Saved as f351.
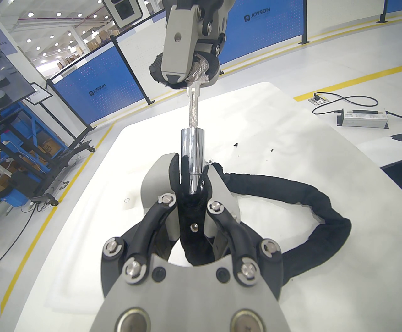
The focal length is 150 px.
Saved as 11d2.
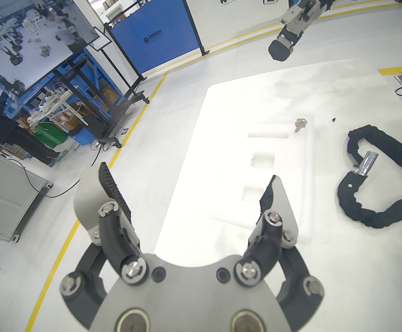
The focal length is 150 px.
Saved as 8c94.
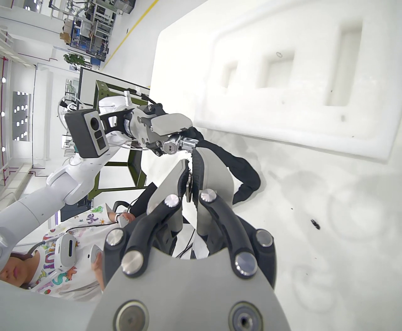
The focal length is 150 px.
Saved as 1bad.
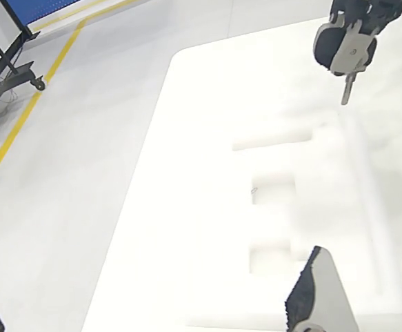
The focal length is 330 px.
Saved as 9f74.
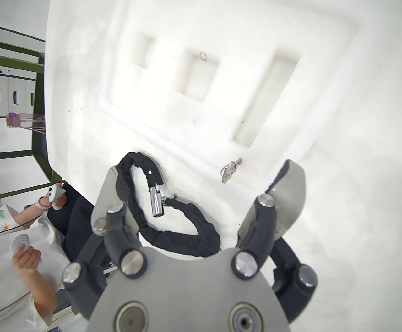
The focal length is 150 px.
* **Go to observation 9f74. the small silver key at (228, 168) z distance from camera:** 0.15 m
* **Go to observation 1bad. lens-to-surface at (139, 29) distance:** 2.61 m
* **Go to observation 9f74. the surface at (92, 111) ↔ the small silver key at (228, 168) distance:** 0.34 m
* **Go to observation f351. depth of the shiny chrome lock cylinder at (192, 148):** 0.12 m
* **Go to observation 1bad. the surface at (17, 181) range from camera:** 1.75 m
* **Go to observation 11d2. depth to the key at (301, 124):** 0.37 m
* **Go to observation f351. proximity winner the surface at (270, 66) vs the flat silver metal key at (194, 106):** The flat silver metal key at (194, 106)
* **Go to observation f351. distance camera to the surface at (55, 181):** 2.10 m
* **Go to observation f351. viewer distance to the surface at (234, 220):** 0.08 m
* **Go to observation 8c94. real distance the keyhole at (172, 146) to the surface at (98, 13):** 6.36 m
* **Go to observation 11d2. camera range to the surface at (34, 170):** 2.85 m
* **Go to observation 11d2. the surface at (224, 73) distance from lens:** 2.06 m
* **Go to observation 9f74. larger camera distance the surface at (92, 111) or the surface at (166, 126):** The surface at (92, 111)
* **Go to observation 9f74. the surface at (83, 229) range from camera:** 0.56 m
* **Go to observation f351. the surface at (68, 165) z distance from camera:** 2.36 m
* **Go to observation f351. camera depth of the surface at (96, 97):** 2.88 m
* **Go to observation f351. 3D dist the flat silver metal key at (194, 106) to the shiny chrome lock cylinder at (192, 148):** 0.03 m
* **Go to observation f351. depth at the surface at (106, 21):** 2.85 m
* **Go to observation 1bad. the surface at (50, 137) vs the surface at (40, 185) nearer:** The surface at (40, 185)
